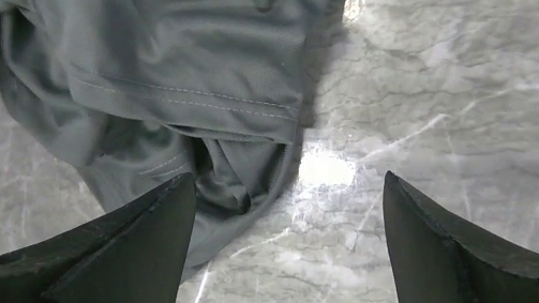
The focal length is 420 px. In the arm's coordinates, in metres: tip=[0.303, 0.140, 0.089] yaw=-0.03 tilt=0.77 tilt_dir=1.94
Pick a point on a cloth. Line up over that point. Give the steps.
Cloth: at (145, 10)
Spot straight below the gripper: (344, 142)
Error right in the image ~ -0.083 m
Error up in the image ~ 0.065 m
Image right, in the arm's axes = (cos(yaw), sin(yaw)) = (cos(-0.03), sin(-0.03)) = (1.000, -0.030)
Image up, in the arm's axes = (-sin(yaw), cos(yaw)) = (0.030, 1.000)
Move = error right * image right + error up * image up = -0.083 * (1.000, -0.030) + 0.065 * (0.030, 1.000) = (-0.081, 0.067) m
Target = tip + move = (0.303, 0.140) + (-0.081, 0.067) = (0.222, 0.207) m
Length of the move = sqrt((-0.081)**2 + 0.067**2) = 0.105 m
Lined up before the move (within 0.02 m)? 0.105 >= 0.02, so no
